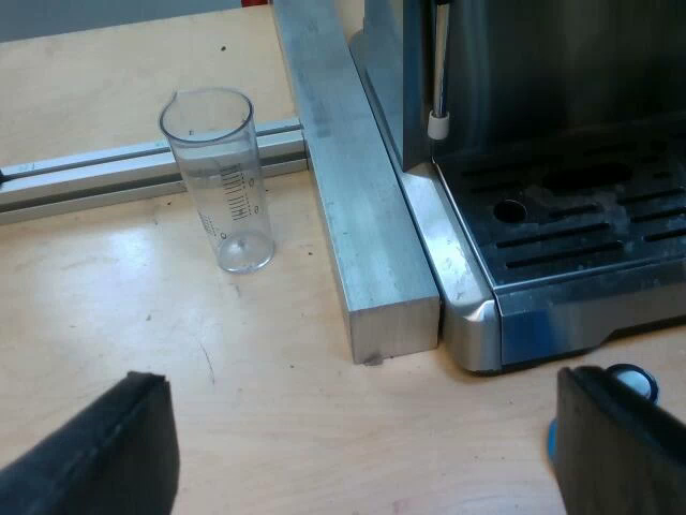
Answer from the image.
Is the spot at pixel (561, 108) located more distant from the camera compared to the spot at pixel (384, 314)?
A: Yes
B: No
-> A
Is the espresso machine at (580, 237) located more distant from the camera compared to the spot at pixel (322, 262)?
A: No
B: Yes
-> A
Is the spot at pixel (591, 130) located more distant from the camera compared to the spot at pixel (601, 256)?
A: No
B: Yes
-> B
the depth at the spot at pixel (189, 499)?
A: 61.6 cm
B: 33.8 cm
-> B
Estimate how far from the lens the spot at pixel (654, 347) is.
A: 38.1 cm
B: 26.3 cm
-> A
